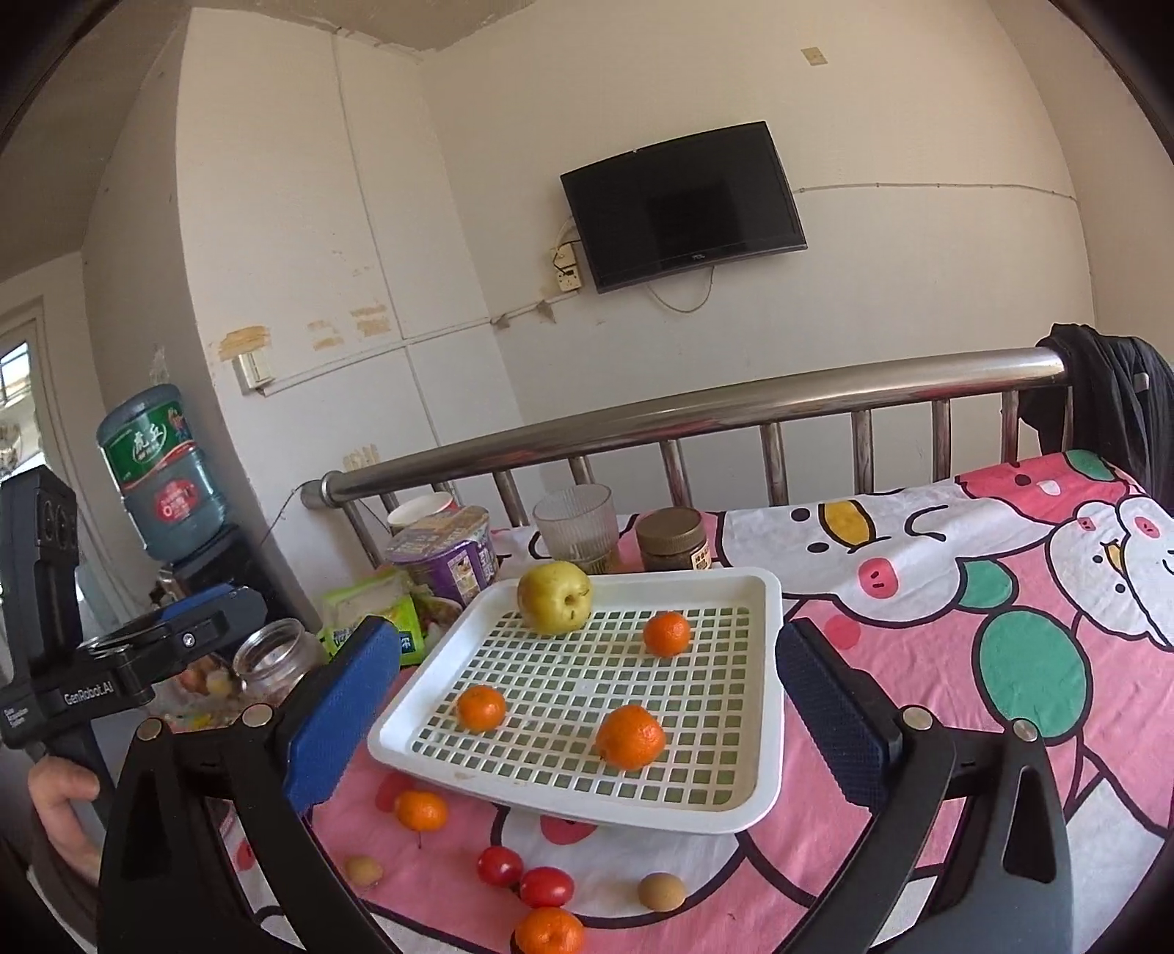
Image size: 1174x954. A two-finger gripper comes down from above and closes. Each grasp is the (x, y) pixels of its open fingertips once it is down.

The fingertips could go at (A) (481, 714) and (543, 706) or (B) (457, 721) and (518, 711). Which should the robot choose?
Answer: B

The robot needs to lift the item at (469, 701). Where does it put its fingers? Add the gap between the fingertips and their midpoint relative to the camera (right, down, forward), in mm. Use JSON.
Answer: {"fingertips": [[454, 737], [519, 700]], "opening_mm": 63, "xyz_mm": [-78, 186, 330]}

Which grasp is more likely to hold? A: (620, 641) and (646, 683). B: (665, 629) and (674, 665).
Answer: B

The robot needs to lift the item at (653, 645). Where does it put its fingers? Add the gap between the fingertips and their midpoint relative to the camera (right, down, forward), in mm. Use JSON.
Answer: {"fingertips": [[637, 673], [699, 619]], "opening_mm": 78, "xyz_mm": [73, 129, 358]}

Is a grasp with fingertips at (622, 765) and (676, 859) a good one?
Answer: No

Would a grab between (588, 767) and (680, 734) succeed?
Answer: Yes

